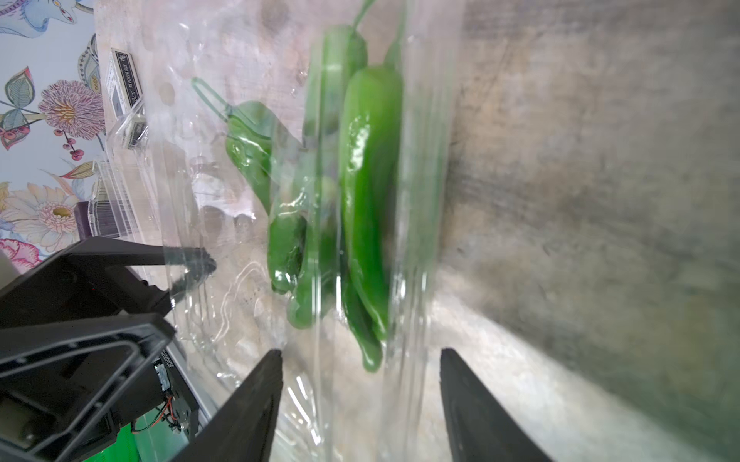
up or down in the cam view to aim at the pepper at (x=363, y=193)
up
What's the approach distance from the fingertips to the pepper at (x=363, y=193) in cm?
~2.1 cm
